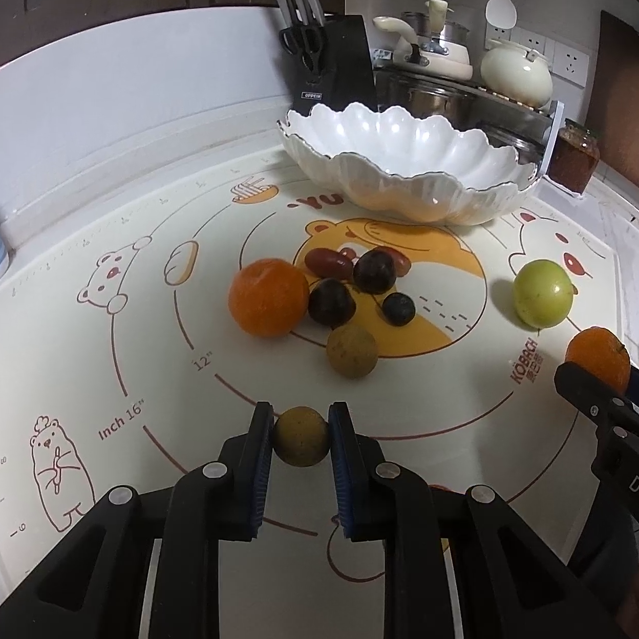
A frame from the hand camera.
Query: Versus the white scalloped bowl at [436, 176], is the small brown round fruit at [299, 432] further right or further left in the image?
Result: left
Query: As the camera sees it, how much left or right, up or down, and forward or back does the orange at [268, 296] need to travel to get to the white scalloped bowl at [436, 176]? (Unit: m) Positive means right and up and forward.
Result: [0.108, 0.087, 0.020]
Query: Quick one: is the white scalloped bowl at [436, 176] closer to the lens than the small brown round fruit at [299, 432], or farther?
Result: farther
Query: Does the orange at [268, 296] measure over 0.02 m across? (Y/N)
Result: Y
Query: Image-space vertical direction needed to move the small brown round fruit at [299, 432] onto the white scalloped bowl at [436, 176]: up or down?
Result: up
